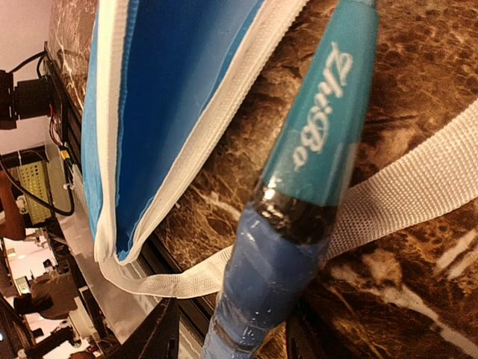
### Find the left/right offset of the blue handle seen at (276, 277) relative to the tips of the gripper. (Unit: cm)
1.0 cm to the right, approximately.

### What depth does the camera see the blue handle seen at (276, 277) at, in cm?
Close to 5.8 cm.

### Does the hand have to go higher or lower in its camera image to point at the blue handle seen at (276, 277)?
That's a move up.

